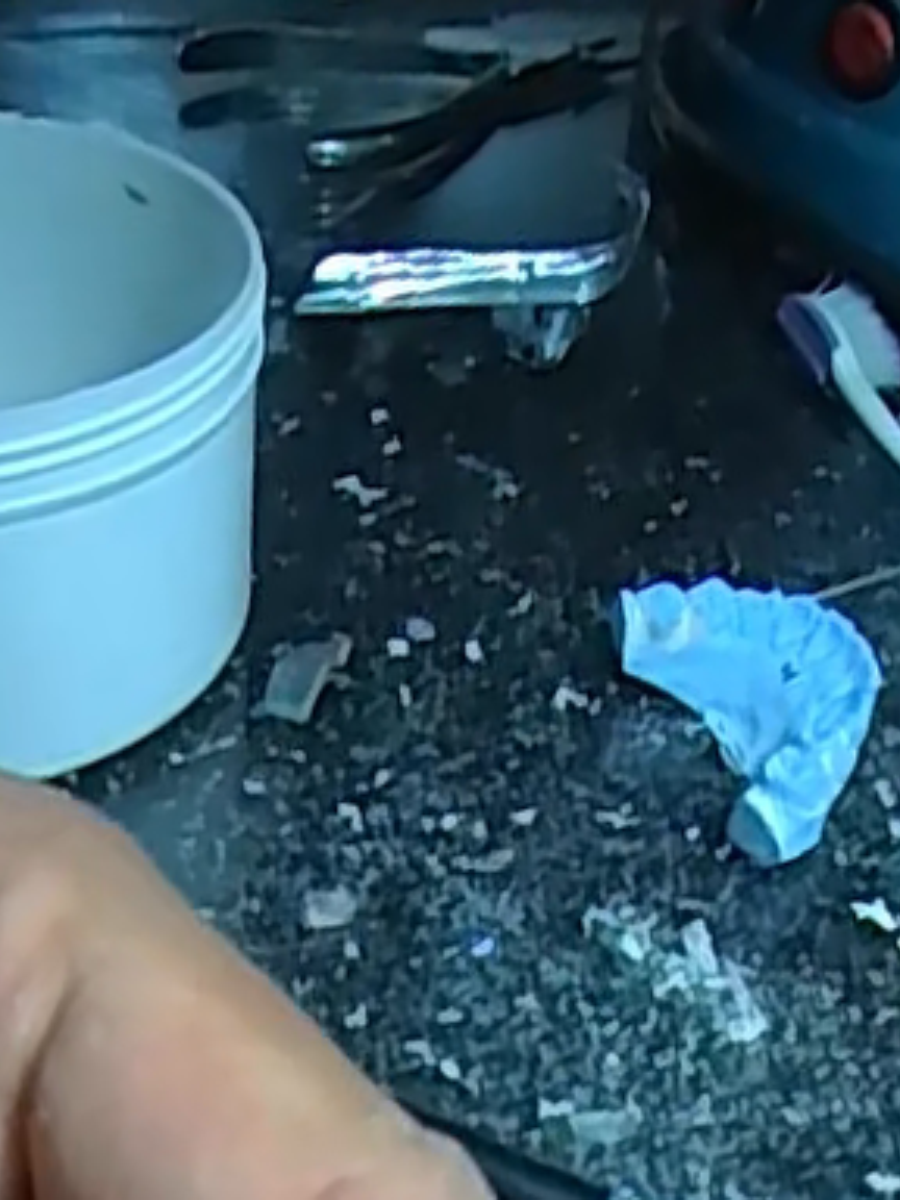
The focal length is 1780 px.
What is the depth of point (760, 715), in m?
0.25
